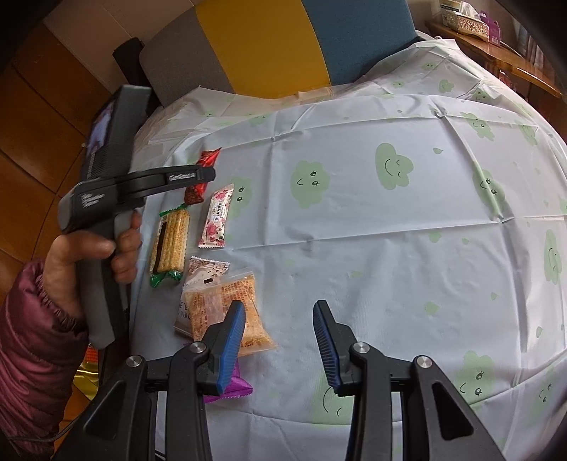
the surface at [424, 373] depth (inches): 2.2
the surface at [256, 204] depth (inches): 9.7
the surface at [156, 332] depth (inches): 8.8
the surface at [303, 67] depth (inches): 22.7
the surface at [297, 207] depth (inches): 8.9
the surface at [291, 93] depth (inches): 26.5
